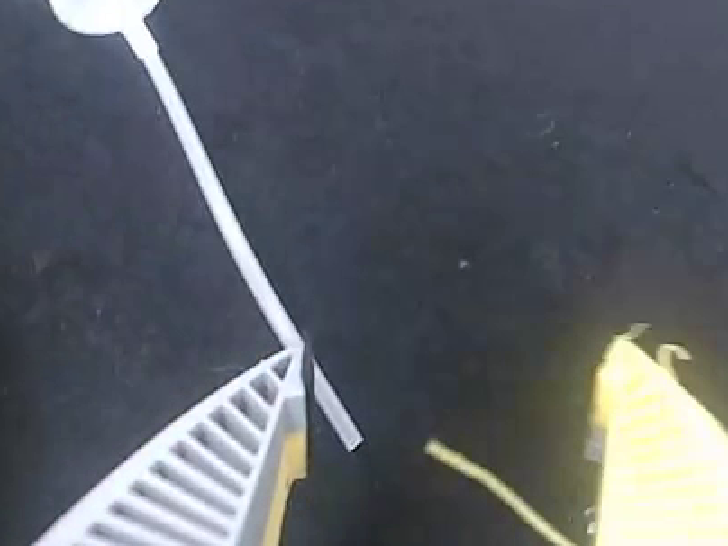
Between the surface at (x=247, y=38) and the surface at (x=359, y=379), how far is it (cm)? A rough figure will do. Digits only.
10
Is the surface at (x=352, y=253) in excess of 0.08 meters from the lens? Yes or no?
Yes
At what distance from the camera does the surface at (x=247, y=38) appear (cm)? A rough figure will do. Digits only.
22
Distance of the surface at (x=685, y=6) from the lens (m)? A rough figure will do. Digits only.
0.27
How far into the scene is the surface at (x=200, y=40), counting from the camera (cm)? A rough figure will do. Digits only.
22
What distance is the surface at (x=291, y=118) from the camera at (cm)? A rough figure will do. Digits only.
21
